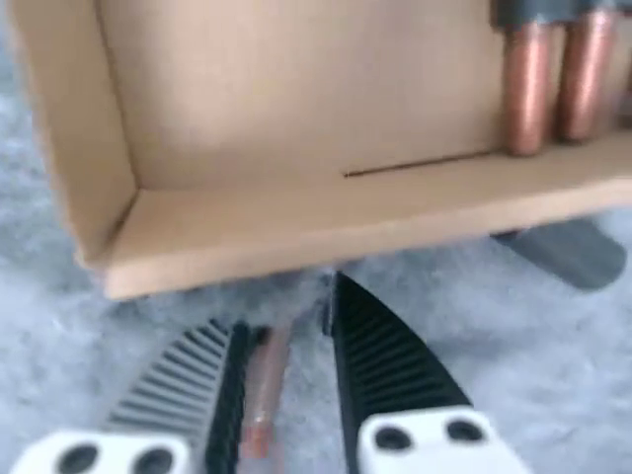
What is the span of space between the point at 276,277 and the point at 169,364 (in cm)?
3.8

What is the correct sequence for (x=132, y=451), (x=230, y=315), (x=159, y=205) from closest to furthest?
(x=132, y=451), (x=159, y=205), (x=230, y=315)

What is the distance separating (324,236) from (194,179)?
0.047 m

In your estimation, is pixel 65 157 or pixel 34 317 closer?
pixel 65 157

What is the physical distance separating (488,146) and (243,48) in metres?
0.068

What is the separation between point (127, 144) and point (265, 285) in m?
0.049

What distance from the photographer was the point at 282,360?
0.411ft

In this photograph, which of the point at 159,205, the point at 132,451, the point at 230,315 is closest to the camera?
the point at 132,451

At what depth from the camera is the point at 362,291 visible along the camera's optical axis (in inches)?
4.74

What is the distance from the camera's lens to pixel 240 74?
4.22 inches

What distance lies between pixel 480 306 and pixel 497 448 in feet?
0.204

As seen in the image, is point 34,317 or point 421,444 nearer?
point 421,444

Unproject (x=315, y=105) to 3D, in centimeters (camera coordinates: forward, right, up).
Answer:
(11.1, 0.0, 3.4)

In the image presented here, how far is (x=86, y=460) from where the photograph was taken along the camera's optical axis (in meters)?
0.070

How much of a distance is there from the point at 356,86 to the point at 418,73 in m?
0.016

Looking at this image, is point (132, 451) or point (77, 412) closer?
point (132, 451)

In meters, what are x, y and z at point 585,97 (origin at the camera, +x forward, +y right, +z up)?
(0.113, 0.068, 0.036)

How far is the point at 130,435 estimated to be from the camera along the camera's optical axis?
0.073 meters

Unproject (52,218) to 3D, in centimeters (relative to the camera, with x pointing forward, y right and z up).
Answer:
(11.1, -6.5, 0.5)

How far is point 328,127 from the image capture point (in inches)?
4.45

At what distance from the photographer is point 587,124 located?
0.376ft

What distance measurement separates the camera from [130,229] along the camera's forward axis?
8.8 centimetres

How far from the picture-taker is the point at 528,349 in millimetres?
134
